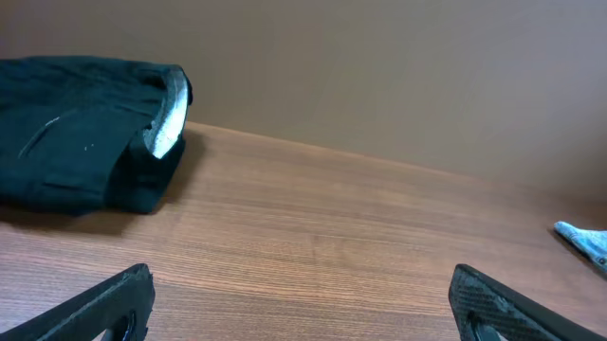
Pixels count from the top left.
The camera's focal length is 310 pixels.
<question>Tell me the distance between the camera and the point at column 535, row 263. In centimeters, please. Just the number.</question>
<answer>45.7</answer>
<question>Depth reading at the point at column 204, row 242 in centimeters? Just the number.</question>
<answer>33.9</answer>
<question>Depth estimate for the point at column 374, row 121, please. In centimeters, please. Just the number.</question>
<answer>61.4</answer>
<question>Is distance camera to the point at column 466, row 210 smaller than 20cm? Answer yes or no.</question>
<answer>no</answer>
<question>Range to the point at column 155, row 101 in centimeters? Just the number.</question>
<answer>43.7</answer>
